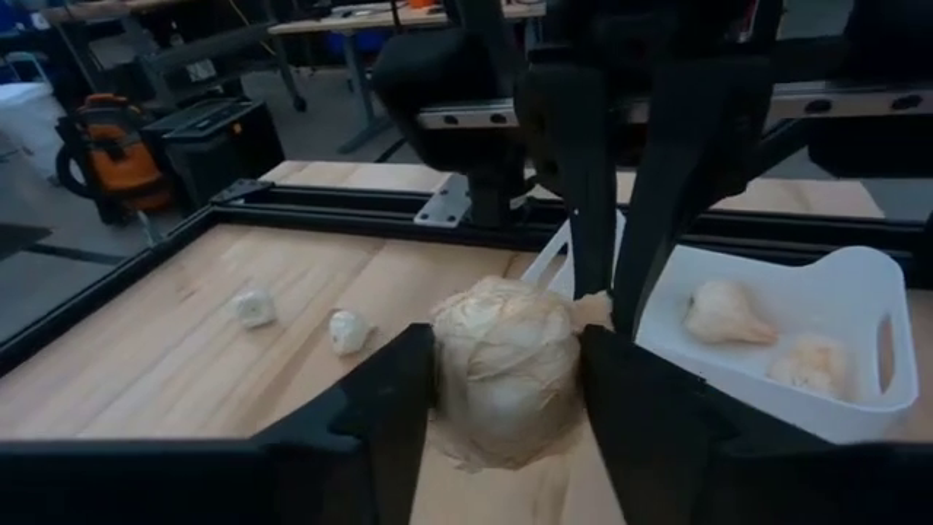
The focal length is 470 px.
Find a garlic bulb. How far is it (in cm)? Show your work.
Location: (720, 321)
Edges: (730, 342), (732, 282)
Apparent span = √((732 − 730)² + (342 − 282)²) = 60 px
Real span ≈ 4.1 cm
Depth = focal length × real span ÷ apparent span = 470 × 4.1 ÷ 60 = 32.1 cm
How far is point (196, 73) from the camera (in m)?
3.45
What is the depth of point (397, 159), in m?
2.79
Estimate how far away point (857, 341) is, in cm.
27.7
